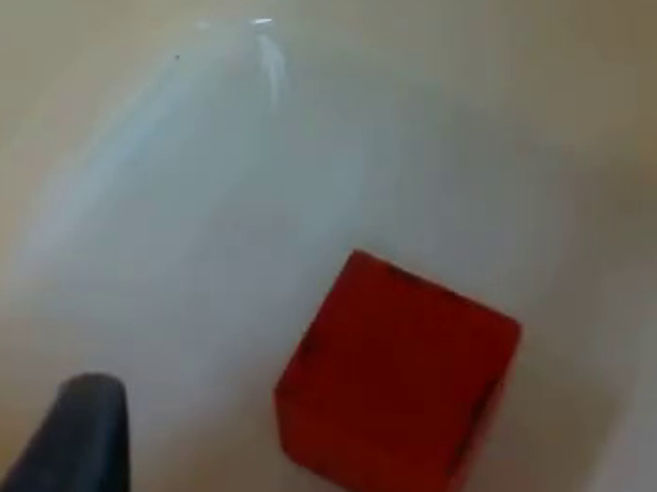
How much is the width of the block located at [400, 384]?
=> 0.049 m.
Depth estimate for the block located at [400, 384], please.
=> 0.291 m.
